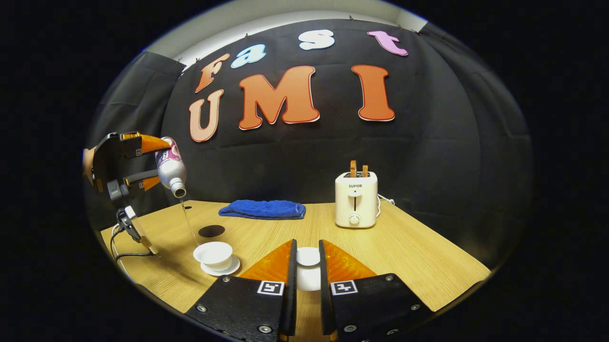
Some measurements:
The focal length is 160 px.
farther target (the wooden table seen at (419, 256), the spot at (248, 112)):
the spot at (248, 112)
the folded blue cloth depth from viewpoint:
58.6 cm
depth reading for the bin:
no bin in view
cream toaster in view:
Y
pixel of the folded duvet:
folded duvet not found
